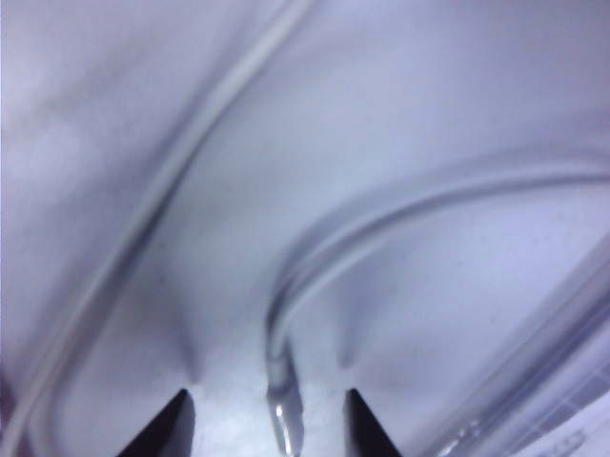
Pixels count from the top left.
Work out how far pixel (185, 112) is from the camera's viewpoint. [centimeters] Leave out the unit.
8.0
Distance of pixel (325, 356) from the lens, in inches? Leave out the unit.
4.2
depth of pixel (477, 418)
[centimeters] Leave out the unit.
11.5
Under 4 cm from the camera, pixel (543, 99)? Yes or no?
No.
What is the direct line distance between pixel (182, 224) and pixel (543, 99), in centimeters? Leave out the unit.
7.6
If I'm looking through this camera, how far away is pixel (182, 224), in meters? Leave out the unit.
0.090
